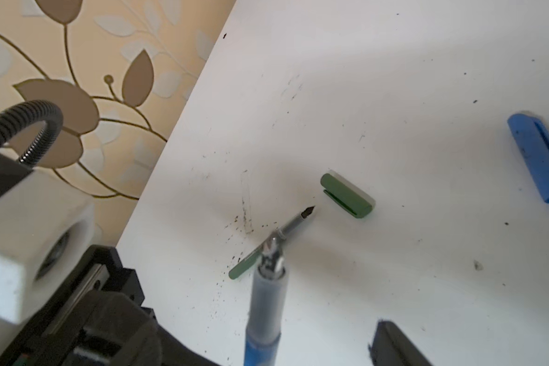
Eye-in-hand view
> How far forward along the gripper's pointing direction does the green cap at (347, 196) sit relative to the gripper's fingertips (centimeters)?
17.1 cm
> The blue pen cap at (541, 157) sideways from the fingers: how far (centimeters)?
16.9 cm right
> My fingers vs the green cap at (347, 196): how far apart, left to right (centimeters)?
7.4 cm right
